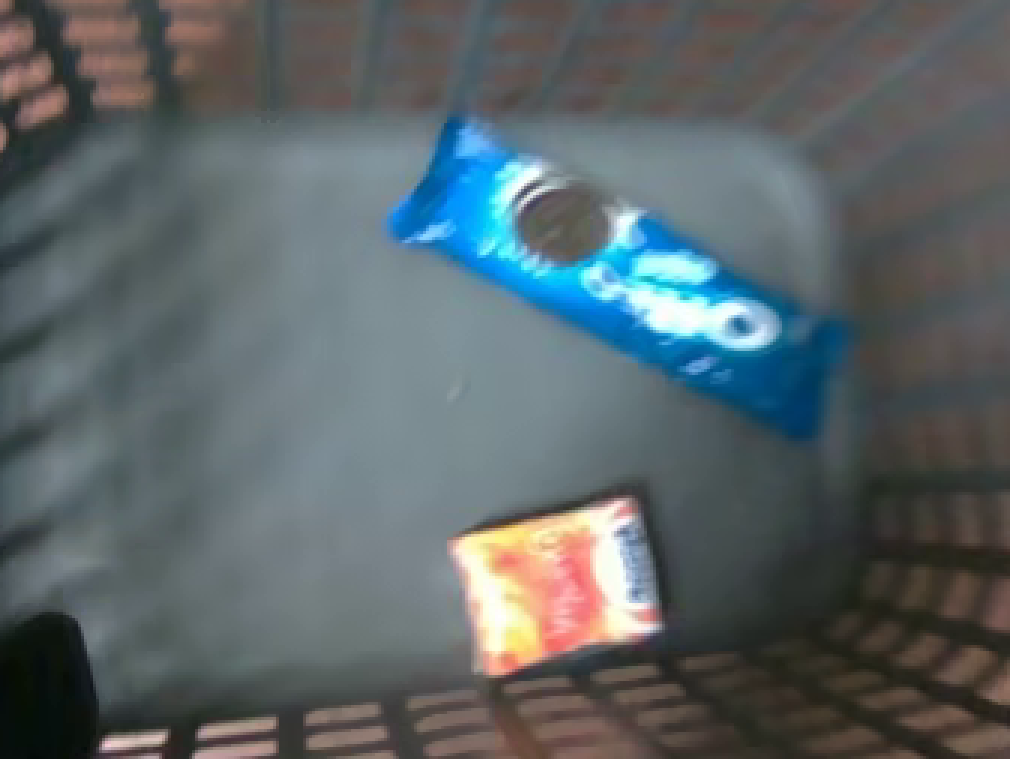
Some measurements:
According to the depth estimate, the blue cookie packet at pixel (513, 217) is 0.40 meters from the camera.
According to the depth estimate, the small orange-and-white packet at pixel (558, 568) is 0.37 meters from the camera.
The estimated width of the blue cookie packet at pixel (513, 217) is 0.06 meters.
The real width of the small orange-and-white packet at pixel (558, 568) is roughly 0.05 meters.
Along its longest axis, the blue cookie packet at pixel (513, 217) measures 0.19 meters.
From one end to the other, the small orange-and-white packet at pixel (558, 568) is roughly 0.07 meters.
